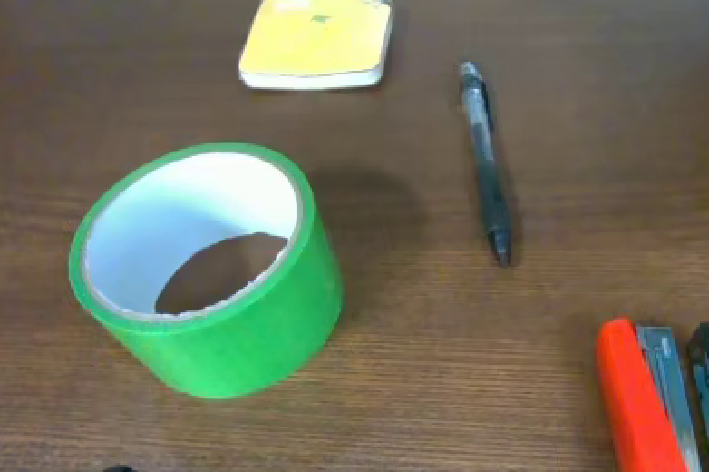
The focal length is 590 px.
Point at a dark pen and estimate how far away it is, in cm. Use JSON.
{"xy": [497, 222], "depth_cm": 25.8}
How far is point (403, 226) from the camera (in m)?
0.270
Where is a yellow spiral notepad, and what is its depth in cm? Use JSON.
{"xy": [320, 33], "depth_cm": 34.8}
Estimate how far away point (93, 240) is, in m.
0.217
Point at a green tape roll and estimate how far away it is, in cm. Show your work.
Location: (218, 193)
Opposite edges: (159, 160), (252, 391)
Apparent span = √((252 - 159)² + (391 - 160)²) = 249 px
Actual span ≈ 9.7 cm
Depth = focal length · actual span / apparent span = 590 · 9.7 / 249 = 23.0 cm
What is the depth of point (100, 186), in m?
0.301
